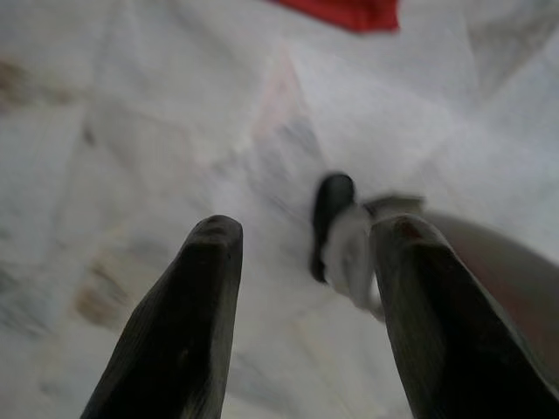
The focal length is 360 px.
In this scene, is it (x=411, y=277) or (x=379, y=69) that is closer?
(x=411, y=277)

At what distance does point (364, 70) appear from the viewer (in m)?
0.564

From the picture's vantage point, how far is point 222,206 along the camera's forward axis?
1.956 feet

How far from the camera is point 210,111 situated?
1.869 feet

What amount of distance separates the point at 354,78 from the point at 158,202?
38.2cm

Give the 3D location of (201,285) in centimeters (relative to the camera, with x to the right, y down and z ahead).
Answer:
(-1.4, 1.4, 6.4)

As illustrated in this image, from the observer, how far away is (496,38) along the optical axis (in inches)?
22.14

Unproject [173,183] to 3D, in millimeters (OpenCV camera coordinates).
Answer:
(-177, -41, 587)

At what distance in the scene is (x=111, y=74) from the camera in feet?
1.853

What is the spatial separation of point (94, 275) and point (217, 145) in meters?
0.318

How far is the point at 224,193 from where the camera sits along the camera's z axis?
0.592 meters

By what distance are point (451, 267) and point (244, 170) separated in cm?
53.0

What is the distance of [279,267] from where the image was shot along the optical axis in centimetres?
61.2

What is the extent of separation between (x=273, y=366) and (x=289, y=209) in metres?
0.295

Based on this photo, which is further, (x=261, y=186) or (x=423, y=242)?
(x=261, y=186)

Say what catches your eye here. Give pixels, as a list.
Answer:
- red pillow (345,11)

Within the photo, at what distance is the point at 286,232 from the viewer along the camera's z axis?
1.984 ft
